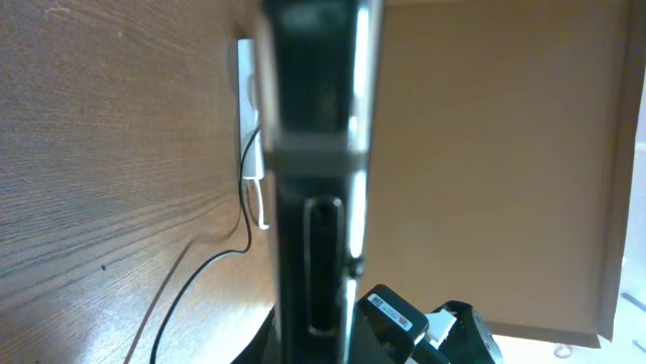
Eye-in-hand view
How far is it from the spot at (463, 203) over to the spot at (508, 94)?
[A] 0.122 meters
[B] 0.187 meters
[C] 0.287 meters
C

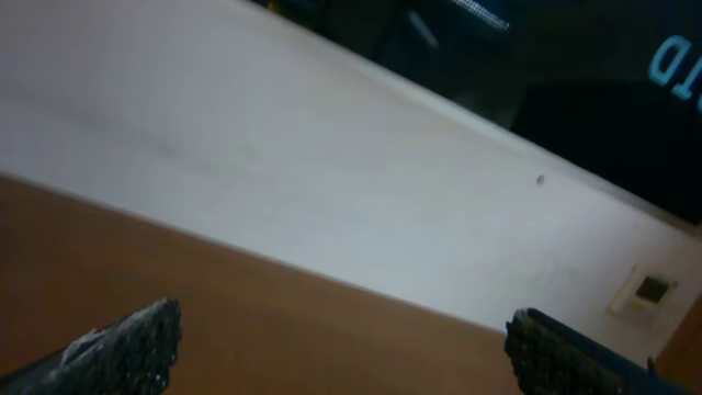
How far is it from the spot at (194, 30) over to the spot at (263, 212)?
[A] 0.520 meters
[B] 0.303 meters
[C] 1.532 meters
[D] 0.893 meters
B

